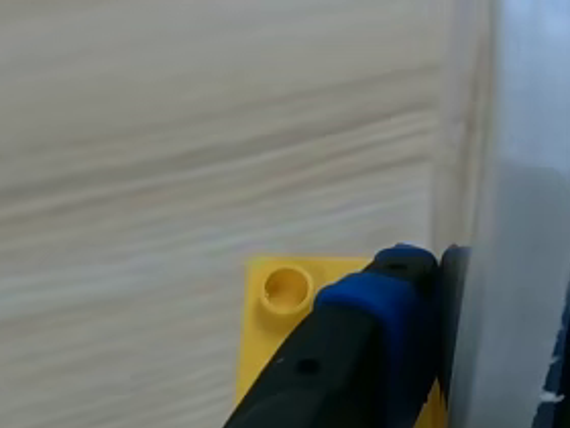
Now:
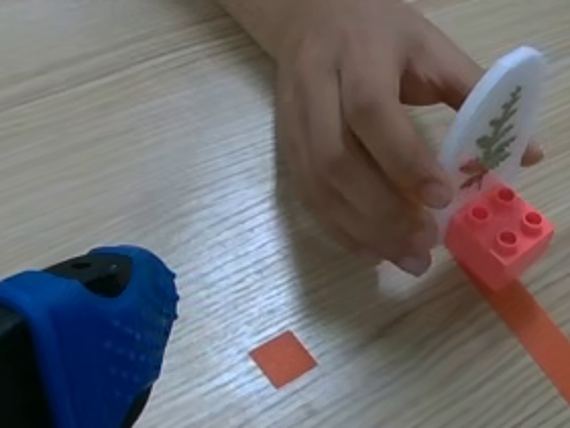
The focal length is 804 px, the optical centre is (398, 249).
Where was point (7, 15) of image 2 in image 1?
out of view
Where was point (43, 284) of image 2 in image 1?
on the gripper
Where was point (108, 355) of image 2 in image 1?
on the gripper
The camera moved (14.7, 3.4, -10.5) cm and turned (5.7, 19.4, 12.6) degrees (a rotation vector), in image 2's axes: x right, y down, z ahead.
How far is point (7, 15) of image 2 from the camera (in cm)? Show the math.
In image 1: out of view, so can't triangulate
Depth by eye ≈ 39.9 cm
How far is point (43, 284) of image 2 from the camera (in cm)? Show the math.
In image 1: it moves with the camera, so can't triangulate
Depth by eye ≈ 9.2 cm
